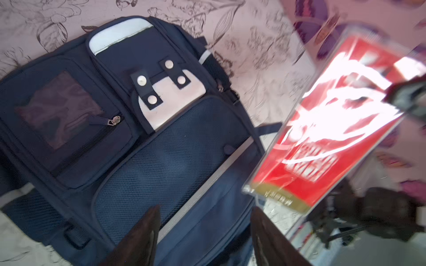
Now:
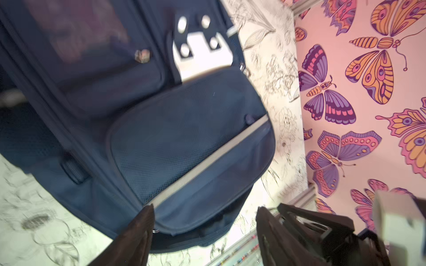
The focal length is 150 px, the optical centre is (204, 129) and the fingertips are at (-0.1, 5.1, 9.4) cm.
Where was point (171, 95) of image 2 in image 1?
[142, 149]
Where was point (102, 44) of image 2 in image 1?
[81, 123]
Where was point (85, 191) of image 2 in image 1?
[90, 251]
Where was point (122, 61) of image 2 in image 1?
[98, 132]
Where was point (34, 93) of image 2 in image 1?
[38, 182]
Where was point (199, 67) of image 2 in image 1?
[170, 109]
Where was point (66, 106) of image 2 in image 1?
[60, 188]
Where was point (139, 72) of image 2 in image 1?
[112, 137]
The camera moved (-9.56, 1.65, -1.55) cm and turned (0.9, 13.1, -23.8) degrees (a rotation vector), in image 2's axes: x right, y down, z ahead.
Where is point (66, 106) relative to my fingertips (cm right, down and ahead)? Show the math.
In image 1: (60, 188)
Lens distortion: small
With the camera's turn undone = (60, 188) rotated by (-0.9, -13.1, 23.8) degrees = (-46, 117)
Shift in x = -46 - 66 = -112 px
Pixels from centre = -46 - 204 = -250 px
Depth = (focal length * move right - pixels from centre * move ahead) / shift = (150 * (-9.56) - (-250) * (-1.55)) / (-112) = (-1434 - 387.5) / (-112) = -1821.5 / (-112) = 16.3 cm
Right of the camera ≈ -15.1 cm
Down from the camera ≈ -2.3 cm
Offset = (right, down, depth) - fingertips = (-15.1, -2.3, 16.3) - (-0.1, 5.1, 9.4) = (-15.0, -7.4, 6.9) cm
If I closed now, would that point be between the fingertips? no
